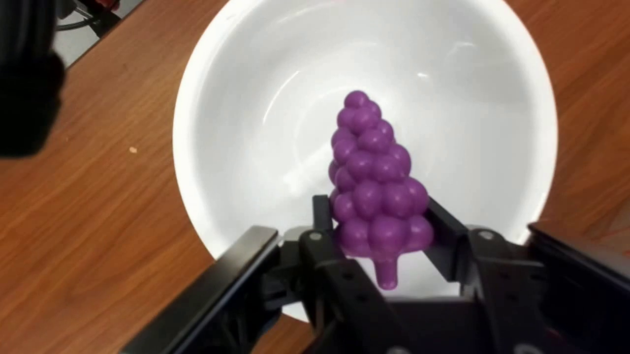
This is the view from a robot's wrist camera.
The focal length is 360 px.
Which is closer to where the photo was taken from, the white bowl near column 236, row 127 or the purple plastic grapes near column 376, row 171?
the purple plastic grapes
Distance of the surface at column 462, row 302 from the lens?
~9.5 centimetres
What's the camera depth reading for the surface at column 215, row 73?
~21.1 centimetres
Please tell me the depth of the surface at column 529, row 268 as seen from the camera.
~11.4 centimetres
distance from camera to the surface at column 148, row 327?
~8.5 centimetres
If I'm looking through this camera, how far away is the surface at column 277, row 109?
~26.1 centimetres
